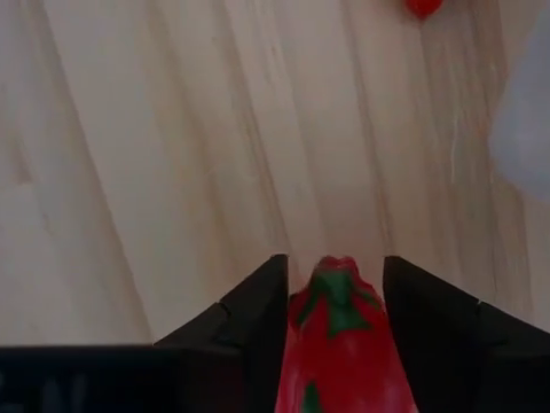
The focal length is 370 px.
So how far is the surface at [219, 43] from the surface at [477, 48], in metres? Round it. 0.08 m
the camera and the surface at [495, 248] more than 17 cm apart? no
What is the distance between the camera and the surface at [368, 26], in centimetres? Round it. 11 cm
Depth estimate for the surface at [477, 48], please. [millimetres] 114 mm
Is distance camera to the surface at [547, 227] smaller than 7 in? yes
